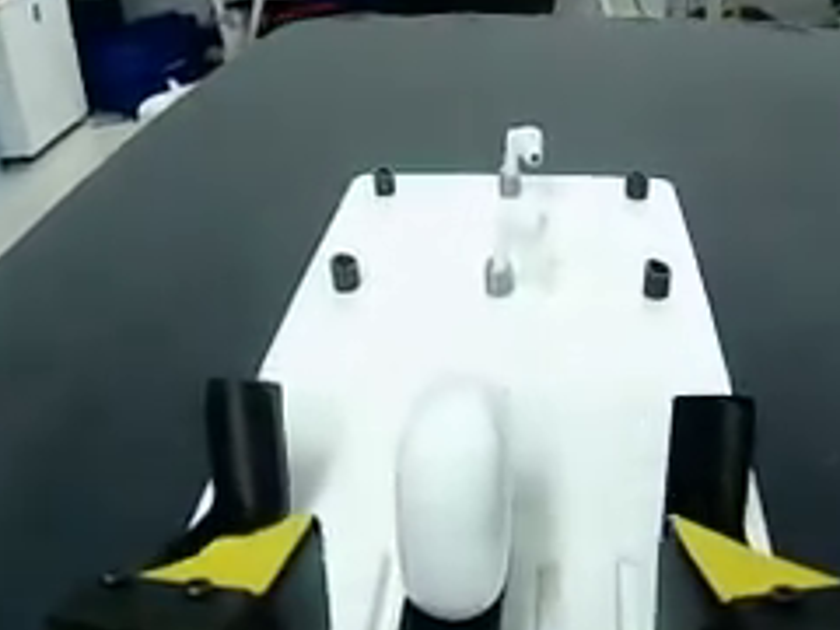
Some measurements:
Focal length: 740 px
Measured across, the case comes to 2.2 cm.
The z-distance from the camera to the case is 13.7 cm.
